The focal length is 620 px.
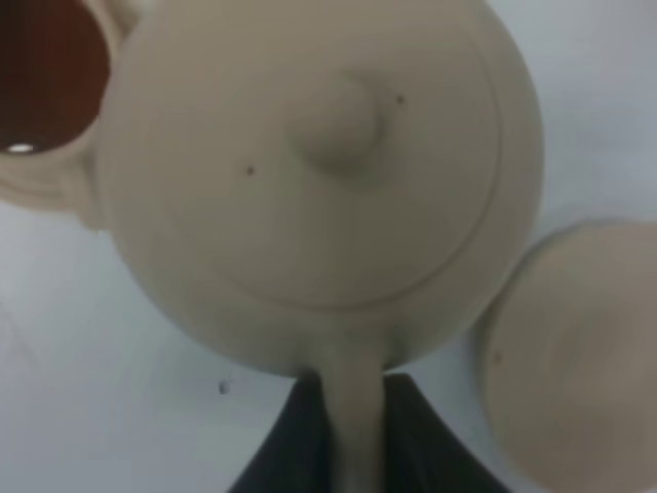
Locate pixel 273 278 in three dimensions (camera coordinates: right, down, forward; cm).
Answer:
(-1.1, 0.6, 12.2)

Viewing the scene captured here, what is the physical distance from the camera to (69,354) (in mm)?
208

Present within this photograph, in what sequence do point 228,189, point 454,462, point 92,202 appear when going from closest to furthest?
point 454,462 → point 228,189 → point 92,202

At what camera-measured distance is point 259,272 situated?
0.122 metres

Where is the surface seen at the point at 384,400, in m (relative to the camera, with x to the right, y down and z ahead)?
(0.009, 0.025, 0.104)

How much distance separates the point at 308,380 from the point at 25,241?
0.435 ft

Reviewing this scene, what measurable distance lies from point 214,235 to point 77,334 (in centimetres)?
11.0

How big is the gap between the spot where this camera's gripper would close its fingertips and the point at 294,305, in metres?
0.021

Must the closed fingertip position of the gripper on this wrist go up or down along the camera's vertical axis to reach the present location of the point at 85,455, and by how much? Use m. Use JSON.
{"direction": "down", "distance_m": 0.039}

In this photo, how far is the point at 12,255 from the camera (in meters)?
0.203

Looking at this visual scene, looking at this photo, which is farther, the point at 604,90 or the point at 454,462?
the point at 604,90

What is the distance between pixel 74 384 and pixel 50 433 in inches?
0.69

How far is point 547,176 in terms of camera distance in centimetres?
24.3

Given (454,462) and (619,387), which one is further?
(619,387)

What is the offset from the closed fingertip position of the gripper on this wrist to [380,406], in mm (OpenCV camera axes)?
(6, -3, -16)

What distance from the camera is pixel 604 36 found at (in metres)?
0.244

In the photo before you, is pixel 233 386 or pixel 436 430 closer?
pixel 436 430

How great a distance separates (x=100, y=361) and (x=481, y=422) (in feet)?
0.475

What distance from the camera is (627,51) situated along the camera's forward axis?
0.247 m

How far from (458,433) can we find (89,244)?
15.5 cm

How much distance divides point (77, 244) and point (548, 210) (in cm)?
17.2

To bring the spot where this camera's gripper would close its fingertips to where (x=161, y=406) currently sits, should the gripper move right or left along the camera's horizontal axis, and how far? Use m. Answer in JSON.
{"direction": "left", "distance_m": 0.060}

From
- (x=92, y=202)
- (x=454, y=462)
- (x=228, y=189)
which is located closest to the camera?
(x=454, y=462)

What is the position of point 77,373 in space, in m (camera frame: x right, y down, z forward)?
(-0.084, 0.042, 0.208)

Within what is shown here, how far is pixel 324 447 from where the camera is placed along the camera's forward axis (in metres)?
0.097

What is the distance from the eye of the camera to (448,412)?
24.6 cm

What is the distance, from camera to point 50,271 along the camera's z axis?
206 mm
